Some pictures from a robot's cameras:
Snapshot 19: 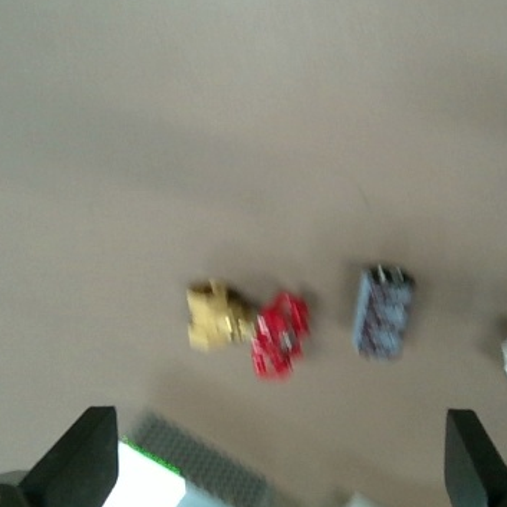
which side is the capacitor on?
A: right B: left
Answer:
A
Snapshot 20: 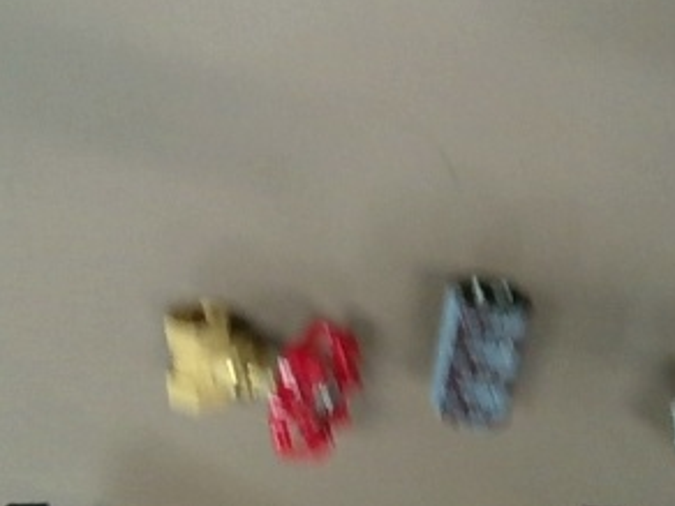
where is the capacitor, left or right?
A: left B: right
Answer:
B
